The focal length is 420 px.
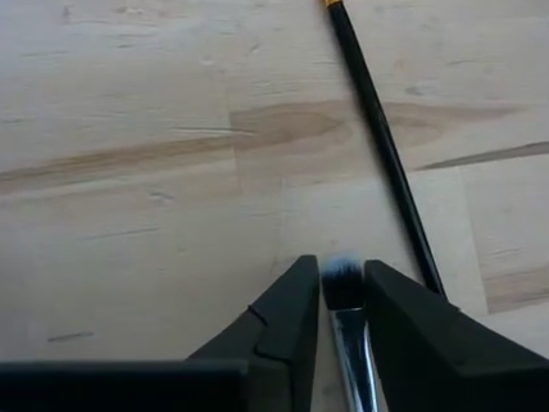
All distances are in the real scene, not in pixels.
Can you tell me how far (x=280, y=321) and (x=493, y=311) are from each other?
0.071 metres

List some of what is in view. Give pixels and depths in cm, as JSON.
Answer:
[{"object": "bristles", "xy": [343, 286], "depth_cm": 10.6}]

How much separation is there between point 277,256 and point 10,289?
62 millimetres

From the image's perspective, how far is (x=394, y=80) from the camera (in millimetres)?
112

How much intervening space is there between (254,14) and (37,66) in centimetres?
5.5

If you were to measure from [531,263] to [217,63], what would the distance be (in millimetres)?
102

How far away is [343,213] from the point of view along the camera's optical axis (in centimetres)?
10.8

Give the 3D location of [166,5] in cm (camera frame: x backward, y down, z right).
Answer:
(-10.8, -5.1, -2.8)

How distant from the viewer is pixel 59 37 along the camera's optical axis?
105 millimetres

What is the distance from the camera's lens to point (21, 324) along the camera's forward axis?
0.322 ft

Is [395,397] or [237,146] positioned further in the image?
[237,146]

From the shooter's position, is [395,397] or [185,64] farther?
[185,64]

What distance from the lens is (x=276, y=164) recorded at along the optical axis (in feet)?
0.351

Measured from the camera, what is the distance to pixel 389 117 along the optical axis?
0.365ft

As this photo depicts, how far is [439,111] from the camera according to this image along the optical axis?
0.371 feet

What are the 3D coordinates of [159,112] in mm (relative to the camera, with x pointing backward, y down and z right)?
(-105, -23, -28)

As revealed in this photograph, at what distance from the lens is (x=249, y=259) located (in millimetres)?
104
